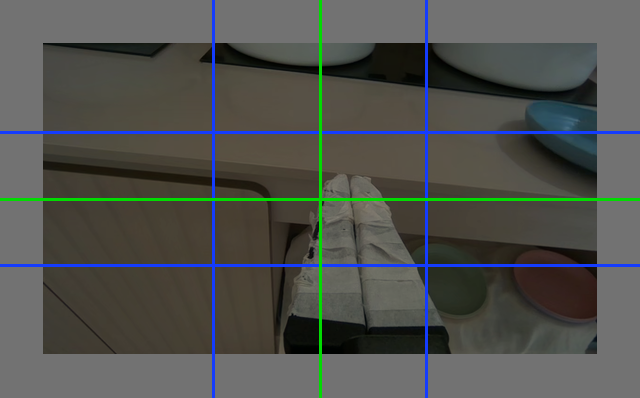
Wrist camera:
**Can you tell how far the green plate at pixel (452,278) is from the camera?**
Approx. 769 mm.

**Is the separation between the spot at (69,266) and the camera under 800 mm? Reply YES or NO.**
YES.

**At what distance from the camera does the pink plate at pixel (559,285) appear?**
Approx. 766 mm.

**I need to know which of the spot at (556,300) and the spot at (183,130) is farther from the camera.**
The spot at (556,300).

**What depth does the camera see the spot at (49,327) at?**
Approx. 689 mm.

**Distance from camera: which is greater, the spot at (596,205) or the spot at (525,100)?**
The spot at (525,100).

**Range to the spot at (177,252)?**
Approx. 460 mm.

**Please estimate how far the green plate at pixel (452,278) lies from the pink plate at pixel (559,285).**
Approx. 276 mm.

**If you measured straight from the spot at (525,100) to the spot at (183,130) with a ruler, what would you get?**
Approx. 593 mm.

